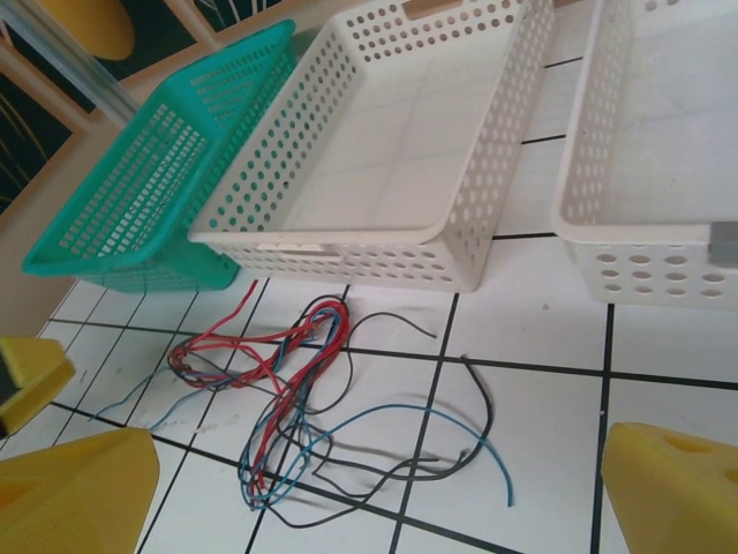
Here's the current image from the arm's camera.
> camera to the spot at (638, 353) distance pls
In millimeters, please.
247 millimeters
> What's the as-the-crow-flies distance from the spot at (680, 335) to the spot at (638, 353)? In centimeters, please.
2.3 centimeters
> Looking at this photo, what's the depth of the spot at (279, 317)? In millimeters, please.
404 millimeters
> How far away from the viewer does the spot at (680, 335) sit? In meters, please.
0.242 meters
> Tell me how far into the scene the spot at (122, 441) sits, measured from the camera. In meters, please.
0.083 meters
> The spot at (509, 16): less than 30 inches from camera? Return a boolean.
true
